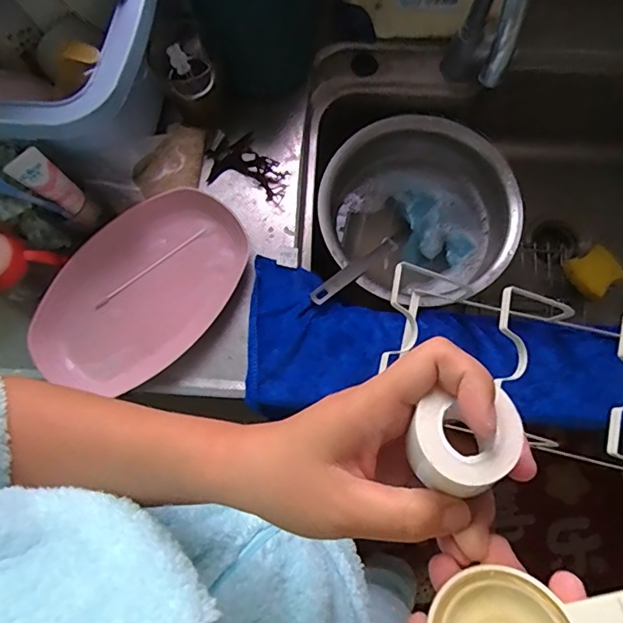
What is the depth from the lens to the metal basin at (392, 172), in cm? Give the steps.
Opposite edges: (317, 210), (524, 210)
Actual size across the line of sight ≈ 32.8 cm
Apparent size = 524 - 317 = 207 px
Focal length ≈ 490 px
Depth = focal length * actual size / apparent size = 490 * 32.8 / 207 = 77.6 cm
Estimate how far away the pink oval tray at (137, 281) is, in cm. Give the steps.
Opposite edges: (224, 206), (49, 382)
Actual size across the line of sight ≈ 32.3 cm
Apparent size = sqrt((224 - 49)^2 + (382 - 206)^2) = 248 px
Depth = focal length * actual size / apparent size = 490 * 32.3 / 248 = 63.8 cm
